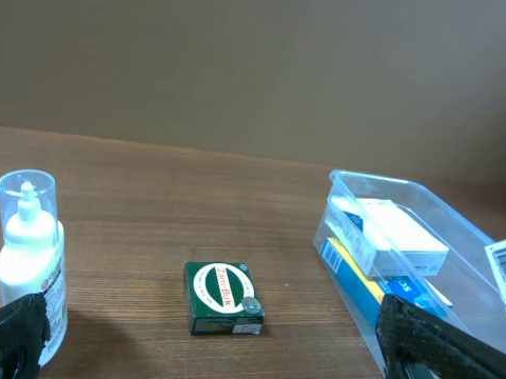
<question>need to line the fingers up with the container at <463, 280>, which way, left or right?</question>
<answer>right</answer>
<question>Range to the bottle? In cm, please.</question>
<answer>19.6cm</answer>
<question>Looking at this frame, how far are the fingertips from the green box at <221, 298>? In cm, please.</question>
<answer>20.9cm</answer>
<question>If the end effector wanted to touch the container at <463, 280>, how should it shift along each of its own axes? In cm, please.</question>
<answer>right: 25.9cm, down: 16.8cm, forward: 20.6cm</answer>
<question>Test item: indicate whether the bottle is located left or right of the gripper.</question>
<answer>left</answer>
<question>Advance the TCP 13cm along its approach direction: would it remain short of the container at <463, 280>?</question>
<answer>yes</answer>
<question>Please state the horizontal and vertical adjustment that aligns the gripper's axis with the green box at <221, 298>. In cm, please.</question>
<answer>right: 0.5cm, down: 14.2cm</answer>
